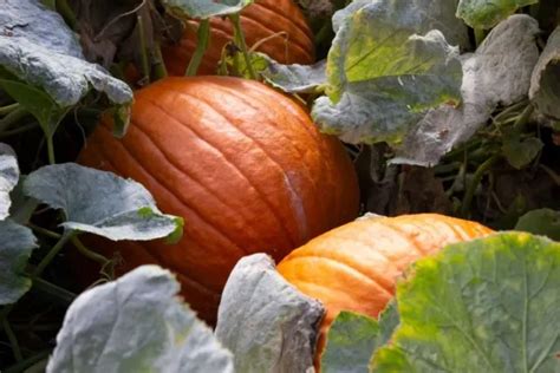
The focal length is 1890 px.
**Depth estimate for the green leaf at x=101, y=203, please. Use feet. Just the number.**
6.5

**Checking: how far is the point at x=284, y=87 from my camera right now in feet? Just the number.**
7.5

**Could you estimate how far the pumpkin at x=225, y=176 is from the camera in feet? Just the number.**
7.1

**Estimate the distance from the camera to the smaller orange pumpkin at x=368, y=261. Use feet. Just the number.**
6.6

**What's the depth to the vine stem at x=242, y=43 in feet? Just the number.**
7.6

